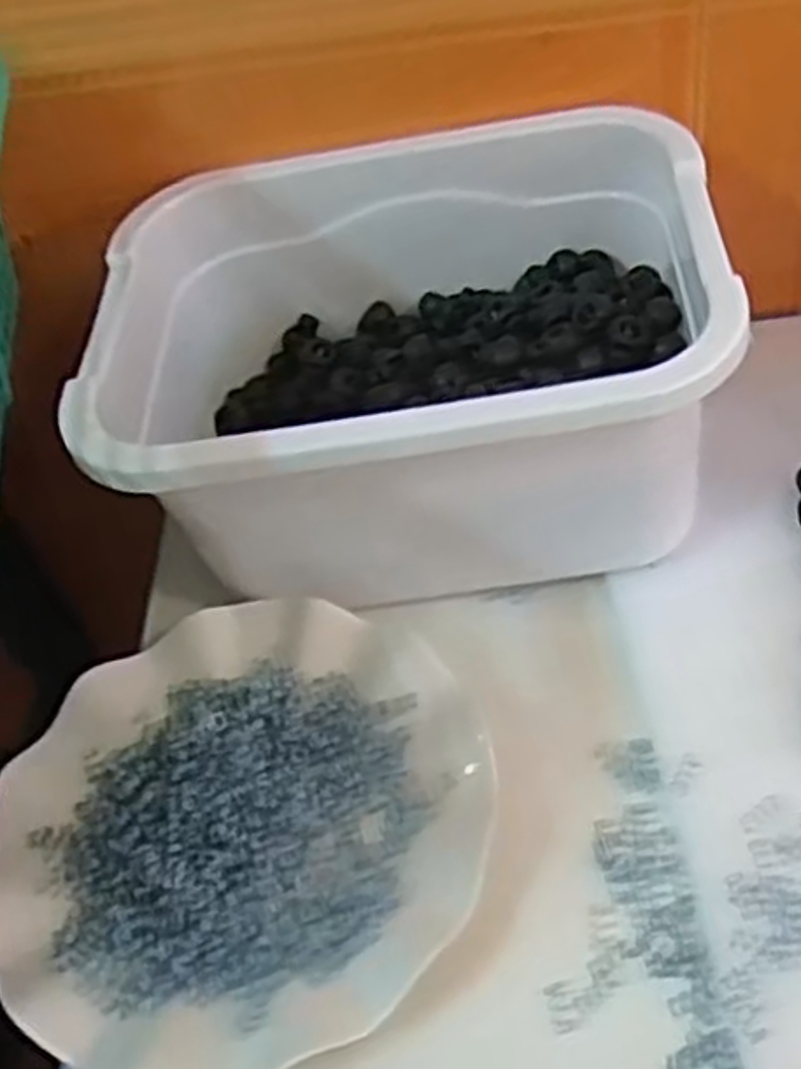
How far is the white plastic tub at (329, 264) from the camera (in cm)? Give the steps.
Endpoints: (56, 418), (748, 317)
Physical span ≈ 29.9 cm
Span in pixels = √((748 − 56)² + (418 − 317)²) = 699 px
Focal length ≈ 1100 px
Distance from the camera = focal length × physical span / span in pixels = 1100 × 29.9 / 699 = 47.1 cm
